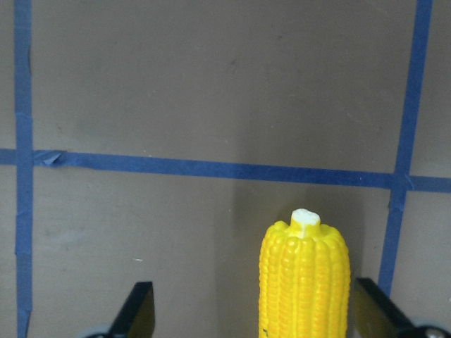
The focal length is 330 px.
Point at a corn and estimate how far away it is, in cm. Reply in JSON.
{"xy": [304, 260], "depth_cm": 16.7}
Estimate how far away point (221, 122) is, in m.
0.200
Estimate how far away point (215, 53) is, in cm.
19.4
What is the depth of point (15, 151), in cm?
19.8
